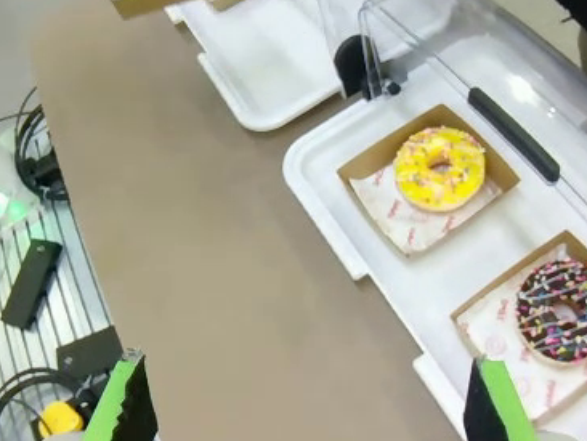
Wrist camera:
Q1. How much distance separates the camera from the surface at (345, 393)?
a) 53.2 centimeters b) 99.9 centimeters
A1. a

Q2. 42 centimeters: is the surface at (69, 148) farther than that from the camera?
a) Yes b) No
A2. a

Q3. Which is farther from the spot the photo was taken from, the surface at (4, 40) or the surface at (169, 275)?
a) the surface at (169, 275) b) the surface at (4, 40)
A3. b

